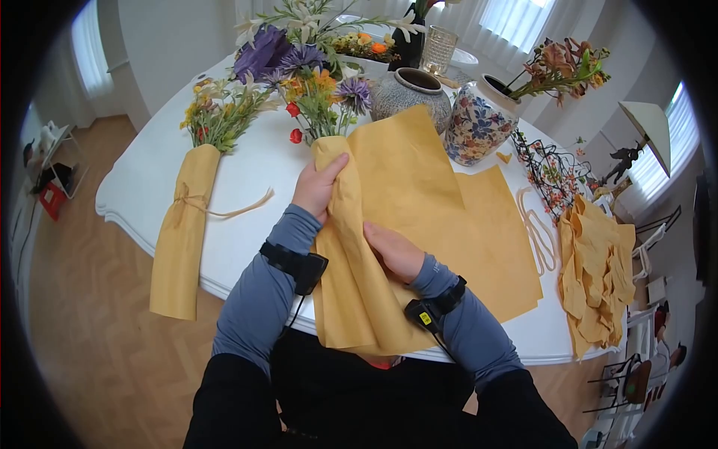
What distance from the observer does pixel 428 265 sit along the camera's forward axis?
0.345 metres

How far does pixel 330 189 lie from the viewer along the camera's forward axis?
1.239ft

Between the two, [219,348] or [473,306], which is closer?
[219,348]

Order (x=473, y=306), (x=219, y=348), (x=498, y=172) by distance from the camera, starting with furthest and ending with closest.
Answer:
(x=498, y=172) > (x=473, y=306) > (x=219, y=348)

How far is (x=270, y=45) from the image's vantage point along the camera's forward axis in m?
0.604

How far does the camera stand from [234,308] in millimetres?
291

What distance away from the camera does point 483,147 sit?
50.9 cm

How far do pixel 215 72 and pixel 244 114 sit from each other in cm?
48.4

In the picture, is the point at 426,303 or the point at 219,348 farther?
the point at 426,303

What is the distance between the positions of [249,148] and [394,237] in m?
0.439

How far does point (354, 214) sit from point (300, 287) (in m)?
0.142

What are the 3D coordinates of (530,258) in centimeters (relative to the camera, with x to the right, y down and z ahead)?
(41.8, 7.6, 45.7)

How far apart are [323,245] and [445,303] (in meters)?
0.234

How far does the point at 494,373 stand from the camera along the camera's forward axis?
28.0cm

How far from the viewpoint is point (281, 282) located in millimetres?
328

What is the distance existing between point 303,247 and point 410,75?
1.451ft

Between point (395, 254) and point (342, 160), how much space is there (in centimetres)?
17.8

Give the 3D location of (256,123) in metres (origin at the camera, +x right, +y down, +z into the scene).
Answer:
(-0.302, -0.301, 0.566)

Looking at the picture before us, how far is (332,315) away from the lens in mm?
341

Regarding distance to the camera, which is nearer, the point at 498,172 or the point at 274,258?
the point at 274,258

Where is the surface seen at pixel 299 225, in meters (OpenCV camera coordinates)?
(-0.098, -0.004, 0.356)

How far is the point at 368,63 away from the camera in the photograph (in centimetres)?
69.5

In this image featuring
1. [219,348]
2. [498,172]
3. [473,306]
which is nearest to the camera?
[219,348]
